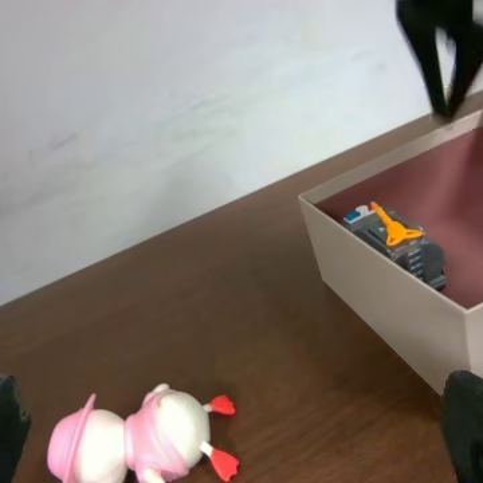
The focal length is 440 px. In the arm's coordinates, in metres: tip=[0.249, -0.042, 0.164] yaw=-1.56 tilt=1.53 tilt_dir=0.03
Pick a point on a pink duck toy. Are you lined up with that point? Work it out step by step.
Pink duck toy: pixel (136, 436)
Spot straight below the gripper: below the image
Error right in the image ≈ -0.117 m
Error up in the image ≈ 0.118 m
Image right, in the arm's axes = (cos(yaw), sin(yaw)) = (cos(-1.56), sin(-1.56)) = (0.011, -1.000)
Image up, in the arm's axes = (-sin(yaw), cos(yaw)) = (1.000, 0.011)
Move = error right × image right + error up × image up = -0.117 × (0.011, -1.000) + 0.118 × (1.000, 0.011) = (0.117, 0.118) m
New position = tip + move = (0.249, -0.042) + (0.117, 0.118) = (0.366, 0.076) m
Length of the move = √(0.117² + 0.118²) = 0.166 m
Lined up (within 0.02 m)? 0.166 ≥ 0.02, so no
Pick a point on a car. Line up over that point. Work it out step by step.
Car: pixel (397, 242)
Spot straight below the gripper: below the image
Error right in the image ≈ 0.083 m
Error up in the image ≈ 0.204 m
Image right, in the arm's axes = (cos(yaw), sin(yaw)) = (cos(-1.56), sin(-1.56)) = (0.011, -1.000)
Image up, in the arm's axes = (-sin(yaw), cos(yaw)) = (1.000, 0.011)
Move = error right × image right + error up × image up = 0.083 × (0.011, -1.000) + 0.204 × (1.000, 0.011) = (0.205, -0.081) m
New position = tip + move = (0.249, -0.042) + (0.205, -0.081) = (0.454, -0.123) m
Length of the move = √(0.205² + (-0.081)²) = 0.220 m
Lined up to begin with (within 0.02 m)? 0.220 ≥ 0.02, so no
